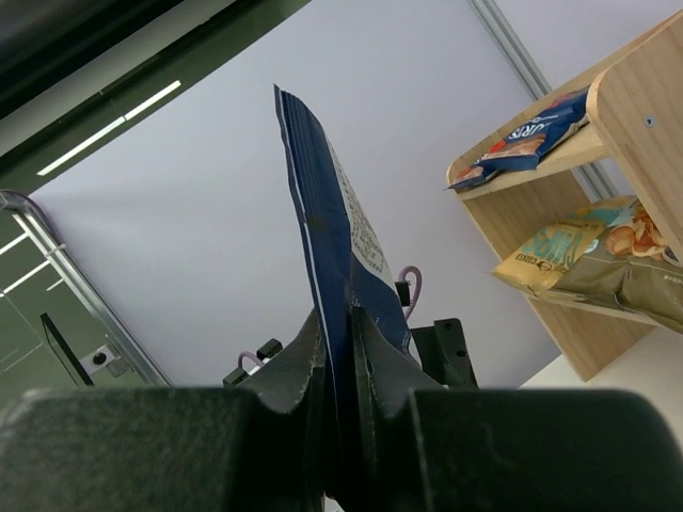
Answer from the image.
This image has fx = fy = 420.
distance from camera to pixel (x=144, y=291): 0.86 m
depth of pixel (x=501, y=448): 0.03 m
distance from pixel (x=180, y=53) to pixel (x=111, y=57): 0.36 m
extra depth of pixel (x=111, y=57) over pixel (x=391, y=237): 1.32 m
pixel (x=391, y=237) to pixel (x=144, y=291) straight line: 0.53 m
